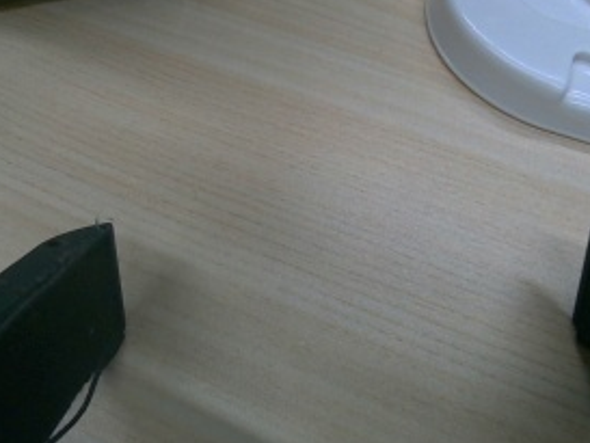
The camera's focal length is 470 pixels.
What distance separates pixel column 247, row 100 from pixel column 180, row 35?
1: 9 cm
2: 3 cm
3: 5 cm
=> 2
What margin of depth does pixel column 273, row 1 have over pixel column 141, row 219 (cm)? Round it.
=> 3 cm
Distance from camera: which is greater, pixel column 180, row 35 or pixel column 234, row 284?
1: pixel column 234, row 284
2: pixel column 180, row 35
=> 2
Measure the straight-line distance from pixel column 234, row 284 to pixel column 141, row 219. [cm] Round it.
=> 3 cm
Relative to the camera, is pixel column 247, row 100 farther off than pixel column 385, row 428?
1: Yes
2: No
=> 1
